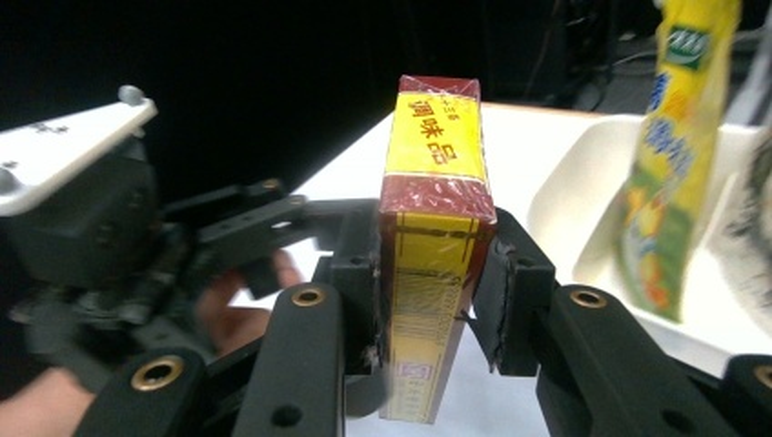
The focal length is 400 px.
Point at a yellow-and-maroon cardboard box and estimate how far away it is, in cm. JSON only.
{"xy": [437, 212], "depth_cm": 8.2}
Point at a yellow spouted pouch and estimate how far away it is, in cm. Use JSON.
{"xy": [663, 193], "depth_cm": 21.4}
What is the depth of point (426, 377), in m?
0.14
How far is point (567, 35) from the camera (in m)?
1.49
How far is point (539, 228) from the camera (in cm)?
28.2
